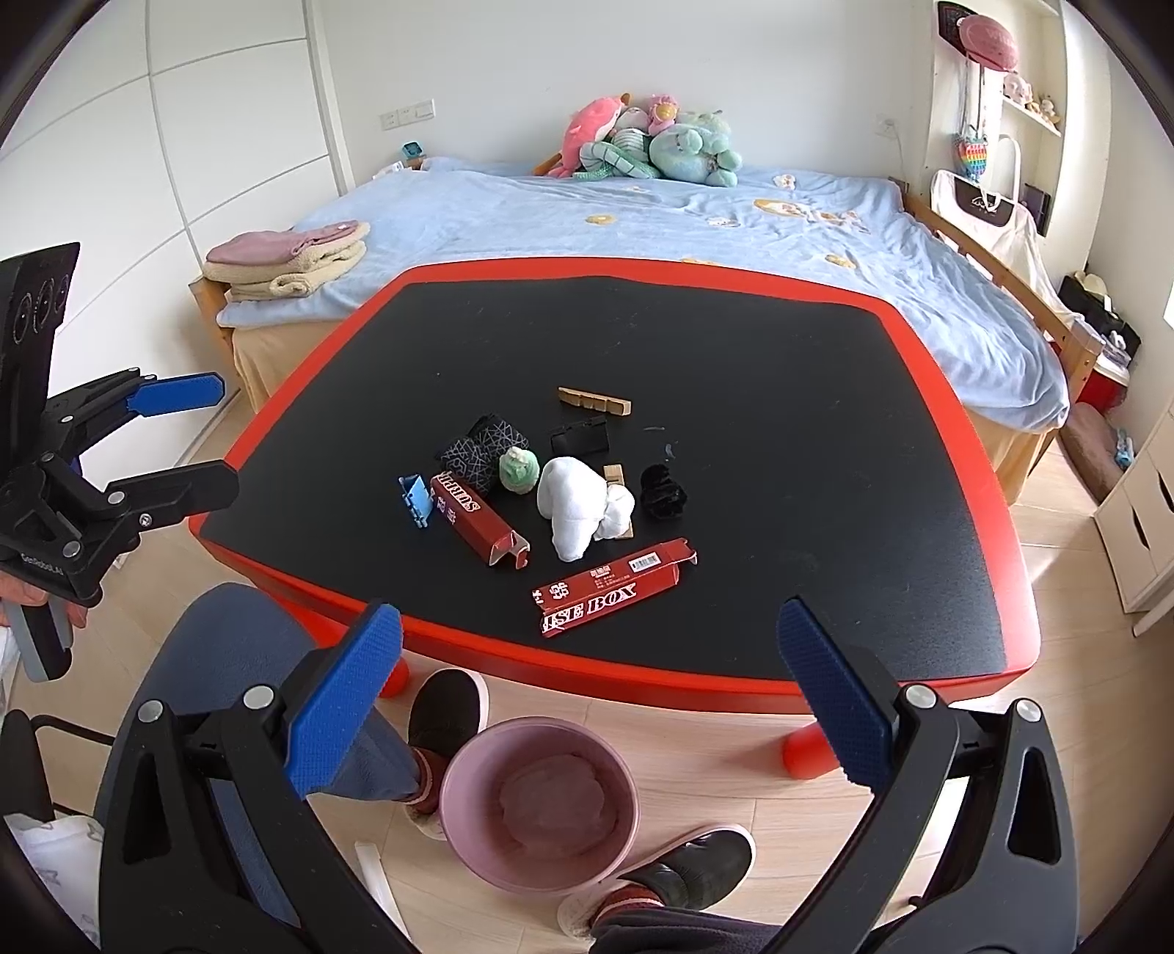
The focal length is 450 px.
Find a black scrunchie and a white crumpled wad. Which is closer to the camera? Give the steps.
Black scrunchie: at (662, 492), depth ≈ 26.8 cm
White crumpled wad: at (584, 503), depth ≈ 24.0 cm
Depths: 24.0 < 26.8
Answer: white crumpled wad
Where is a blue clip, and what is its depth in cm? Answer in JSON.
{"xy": [417, 500], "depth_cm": 27.7}
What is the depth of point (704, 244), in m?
0.759
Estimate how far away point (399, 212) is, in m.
0.944
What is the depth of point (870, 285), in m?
0.656
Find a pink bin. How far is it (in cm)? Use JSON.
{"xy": [540, 808], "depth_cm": 50.0}
